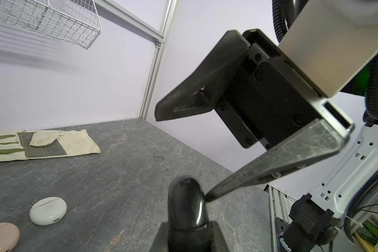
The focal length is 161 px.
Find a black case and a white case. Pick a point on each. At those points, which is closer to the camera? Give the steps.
Black case: at (186, 205), depth ≈ 7.8 cm
White case: at (48, 213), depth ≈ 27.0 cm
Depths: 7.8 < 27.0
Answer: black case
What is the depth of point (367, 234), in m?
0.592
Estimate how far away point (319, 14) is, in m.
0.090
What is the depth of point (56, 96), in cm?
51.1
